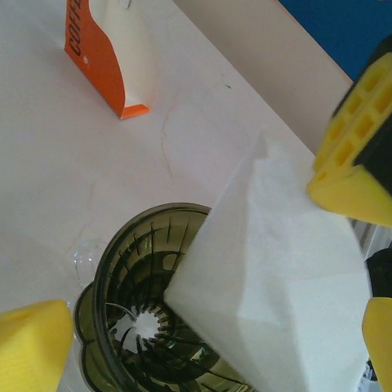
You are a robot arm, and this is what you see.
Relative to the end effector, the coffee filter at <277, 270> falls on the right.
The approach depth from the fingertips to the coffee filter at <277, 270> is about 3.5 centimeters.
